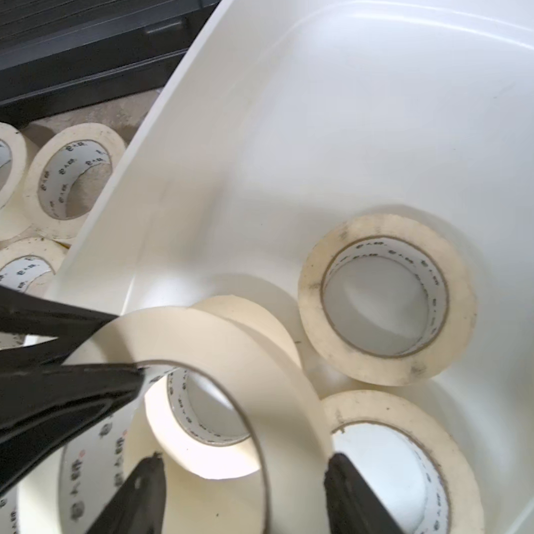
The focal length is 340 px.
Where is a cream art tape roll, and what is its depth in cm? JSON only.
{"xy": [398, 239], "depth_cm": 23.7}
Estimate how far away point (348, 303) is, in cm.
26.9
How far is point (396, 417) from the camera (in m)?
0.210
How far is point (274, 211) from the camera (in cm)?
30.3
